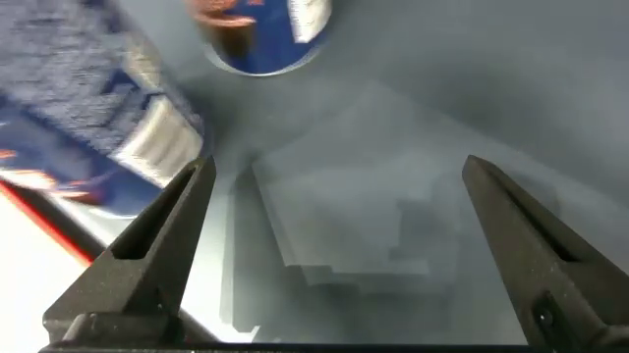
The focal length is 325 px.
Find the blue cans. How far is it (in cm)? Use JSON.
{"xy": [261, 39], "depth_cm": 14.1}
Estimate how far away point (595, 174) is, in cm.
13.8
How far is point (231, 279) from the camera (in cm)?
13.0
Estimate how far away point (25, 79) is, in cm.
7.5
